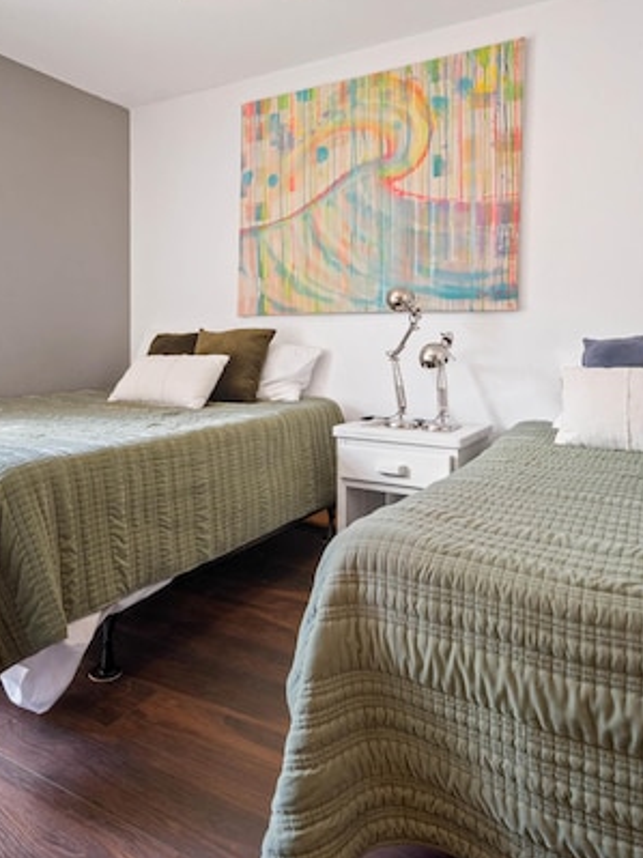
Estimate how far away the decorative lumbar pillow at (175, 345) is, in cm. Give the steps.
Edge pixels: (149, 344), (196, 343)
Actual size ≈ 26.2 cm
Size in the image = √((196 − 149)² + (344 − 343)²) = 47 px
Focal length ≈ 590 px
Distance = focal length × actual size / size in the image = 590 × 26.2 / 47 = 328.9 cm
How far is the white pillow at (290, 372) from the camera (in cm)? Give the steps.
Edge pixels: (257, 398), (322, 349)
Actual size ≈ 41.7 cm
Size in the image = √((322 − 257)² + (398 − 349)²) = 81 px
Distance = focal length × actual size / size in the image = 590 × 41.7 / 81 = 303.7 cm
